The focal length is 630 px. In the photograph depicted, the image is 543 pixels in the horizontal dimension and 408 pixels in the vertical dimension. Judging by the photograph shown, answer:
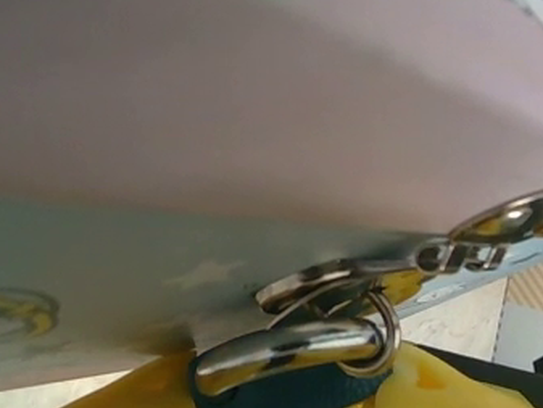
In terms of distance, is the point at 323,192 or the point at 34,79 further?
the point at 323,192

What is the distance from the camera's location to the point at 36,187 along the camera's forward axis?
4.4 cm

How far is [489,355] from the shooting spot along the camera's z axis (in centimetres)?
59.9

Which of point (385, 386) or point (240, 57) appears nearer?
point (240, 57)

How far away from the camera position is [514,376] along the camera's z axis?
13.8 cm

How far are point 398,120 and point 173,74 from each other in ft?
0.07

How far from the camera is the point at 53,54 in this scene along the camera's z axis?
0.04 meters

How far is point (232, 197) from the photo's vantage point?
0.175 ft

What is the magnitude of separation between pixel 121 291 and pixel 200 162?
2.2 cm

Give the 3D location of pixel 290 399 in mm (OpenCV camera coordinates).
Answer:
(2, 22, 75)

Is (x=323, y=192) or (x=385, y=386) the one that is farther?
(x=385, y=386)

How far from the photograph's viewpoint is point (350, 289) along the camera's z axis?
7.5 centimetres

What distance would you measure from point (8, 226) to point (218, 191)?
0.053ft

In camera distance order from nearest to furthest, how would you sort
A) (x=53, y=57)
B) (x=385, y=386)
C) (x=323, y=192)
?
(x=53, y=57)
(x=323, y=192)
(x=385, y=386)

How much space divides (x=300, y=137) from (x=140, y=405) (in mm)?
44

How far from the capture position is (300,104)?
4.5 centimetres

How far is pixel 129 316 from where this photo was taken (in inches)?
2.80

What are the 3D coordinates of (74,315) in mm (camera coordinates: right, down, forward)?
(-20, 11, 67)

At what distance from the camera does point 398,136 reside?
0.05 metres

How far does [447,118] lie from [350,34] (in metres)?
0.01

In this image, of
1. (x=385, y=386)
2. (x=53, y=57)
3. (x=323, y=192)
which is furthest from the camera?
(x=385, y=386)

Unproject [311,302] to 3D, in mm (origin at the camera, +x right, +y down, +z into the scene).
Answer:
(5, 11, 74)

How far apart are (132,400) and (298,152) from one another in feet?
0.14
